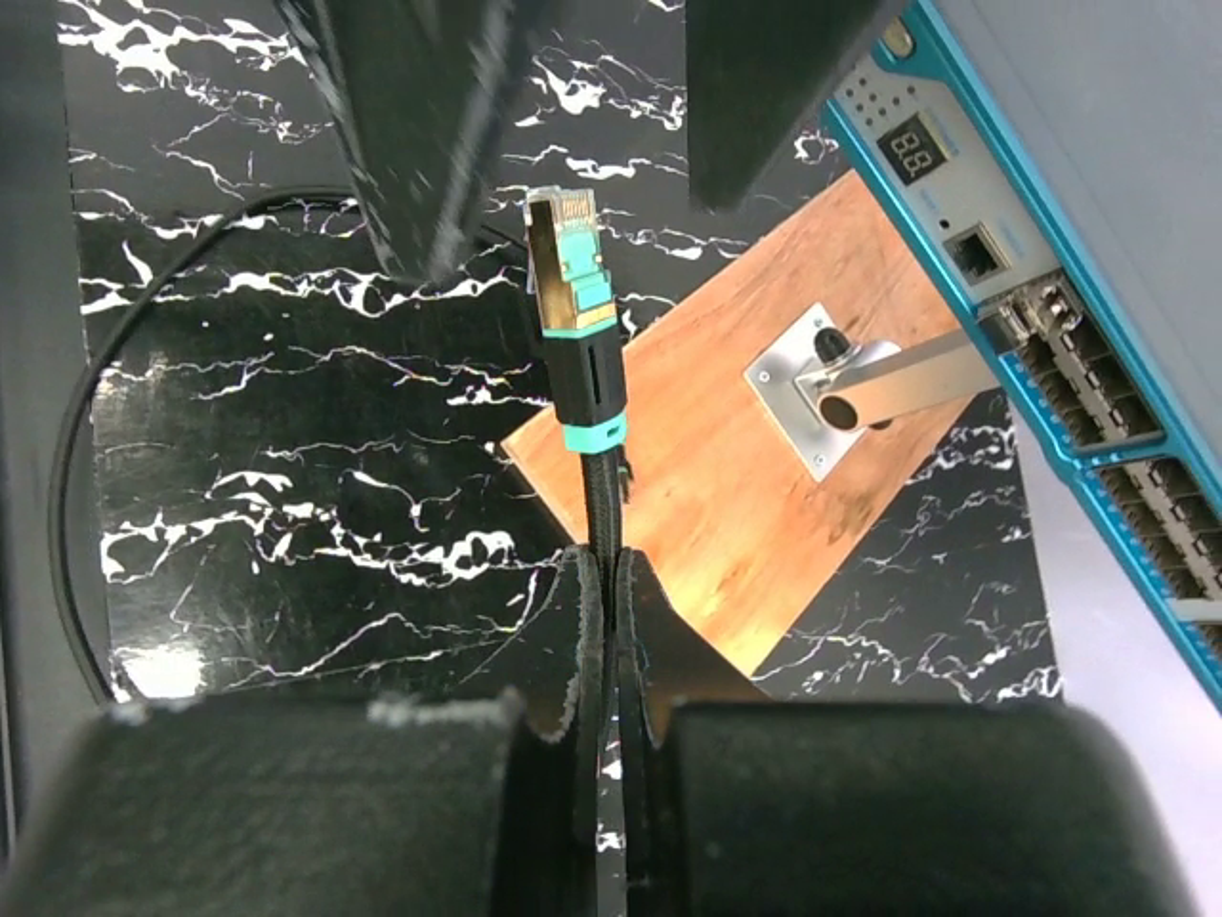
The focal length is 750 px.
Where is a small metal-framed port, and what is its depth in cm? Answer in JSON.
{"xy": [978, 256], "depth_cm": 21.8}
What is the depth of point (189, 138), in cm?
39.0
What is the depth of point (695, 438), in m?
0.500
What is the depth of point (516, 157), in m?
0.481
